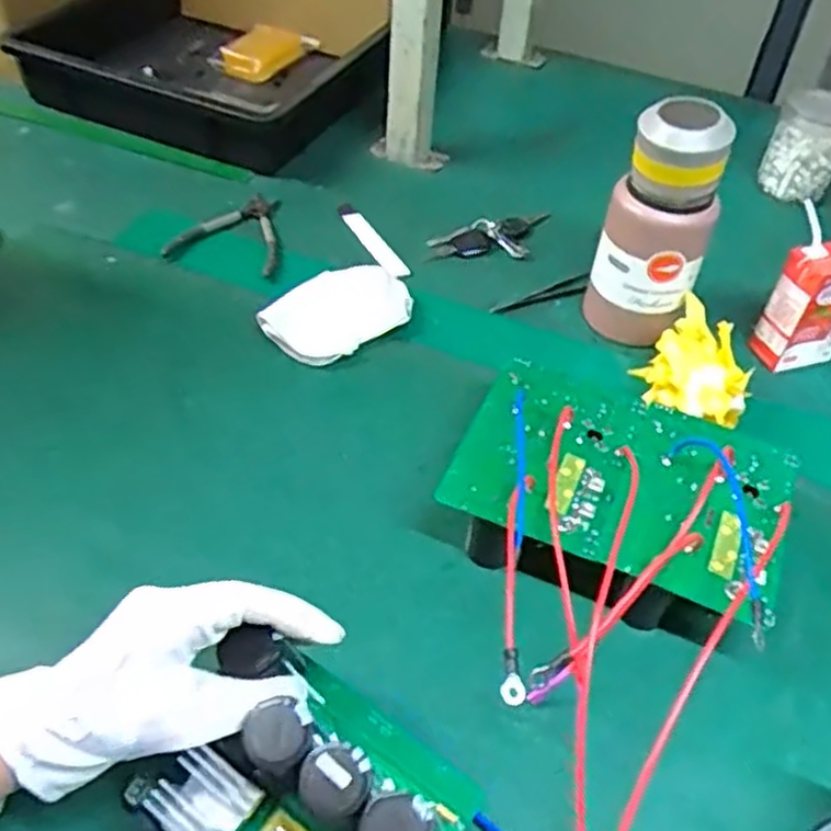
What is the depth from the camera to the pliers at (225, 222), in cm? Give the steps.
Edges: (160, 251), (280, 251)
Actual span across the view: about 11.8 cm
Span in pixels = 280 - 160 = 120 px
Focal length: about 820 px
Distance from the camera = focal length * actual span / span in pixels = 820 * 11.8 / 120 = 80.6 cm
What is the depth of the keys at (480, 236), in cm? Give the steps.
Edges: (426, 246), (549, 215)
Actual span across the view: about 12.9 cm
Span in pixels = sqrt((549 - 426)^2 + (246 - 215)^2) = 127 px
Distance from the camera = focal length * actual span / span in pixels = 820 * 12.9 / 127 = 83.3 cm
